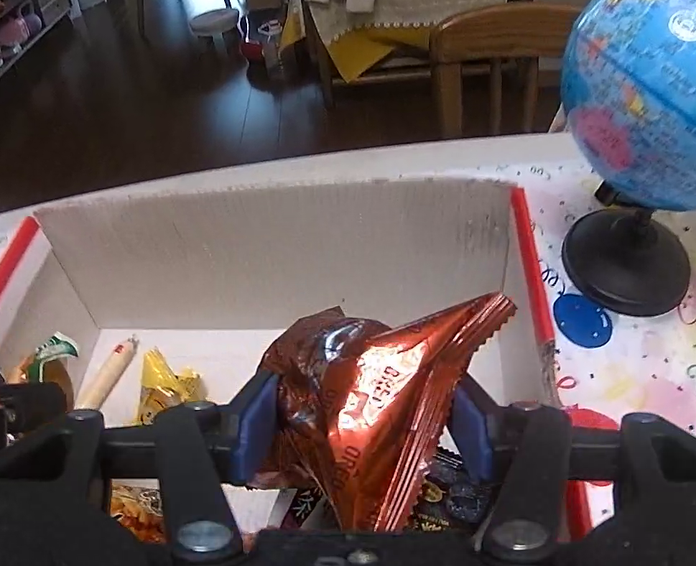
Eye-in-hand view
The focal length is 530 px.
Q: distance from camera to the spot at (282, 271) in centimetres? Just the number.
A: 30.7
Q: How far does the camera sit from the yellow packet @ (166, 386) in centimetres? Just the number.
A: 27.3
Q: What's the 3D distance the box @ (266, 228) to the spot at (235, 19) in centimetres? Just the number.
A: 264.7
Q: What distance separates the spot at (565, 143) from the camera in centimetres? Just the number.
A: 45.3
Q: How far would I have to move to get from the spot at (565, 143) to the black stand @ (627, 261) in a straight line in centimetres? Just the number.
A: 16.9
